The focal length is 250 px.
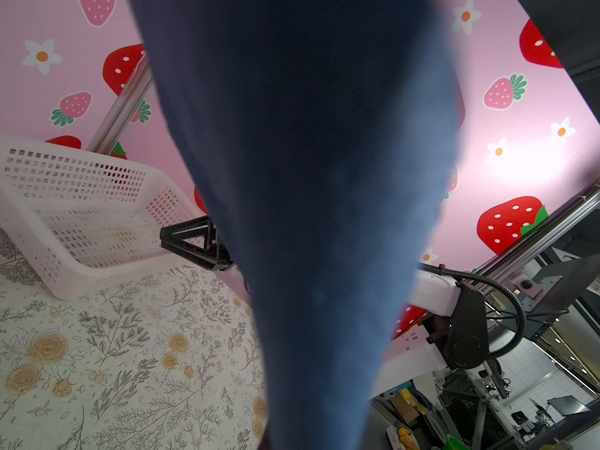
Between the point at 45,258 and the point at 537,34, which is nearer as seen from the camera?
the point at 45,258

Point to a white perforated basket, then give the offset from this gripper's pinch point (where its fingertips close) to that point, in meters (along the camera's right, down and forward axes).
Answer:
[73,218], offset (-0.445, -0.067, 0.414)

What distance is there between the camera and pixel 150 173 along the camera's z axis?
643 mm

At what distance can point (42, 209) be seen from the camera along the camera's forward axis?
1.550ft

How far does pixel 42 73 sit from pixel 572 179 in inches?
46.92

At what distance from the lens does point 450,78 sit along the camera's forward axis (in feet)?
0.211

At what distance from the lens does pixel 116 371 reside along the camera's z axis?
0.367 metres

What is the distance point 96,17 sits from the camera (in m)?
0.510

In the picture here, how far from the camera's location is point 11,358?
300 millimetres

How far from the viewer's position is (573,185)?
2.061 feet

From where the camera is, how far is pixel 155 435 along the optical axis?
1.129 ft

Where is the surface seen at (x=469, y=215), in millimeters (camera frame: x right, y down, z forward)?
(462, -23, 672)

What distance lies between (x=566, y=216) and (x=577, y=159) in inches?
5.20

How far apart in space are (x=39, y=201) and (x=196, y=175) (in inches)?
23.30

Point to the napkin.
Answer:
(318, 195)

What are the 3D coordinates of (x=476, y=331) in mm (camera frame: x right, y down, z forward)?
(268, 152, 369)

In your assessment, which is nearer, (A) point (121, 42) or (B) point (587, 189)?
(A) point (121, 42)

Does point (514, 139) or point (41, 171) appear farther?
point (514, 139)

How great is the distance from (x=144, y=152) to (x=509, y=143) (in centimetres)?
95.9
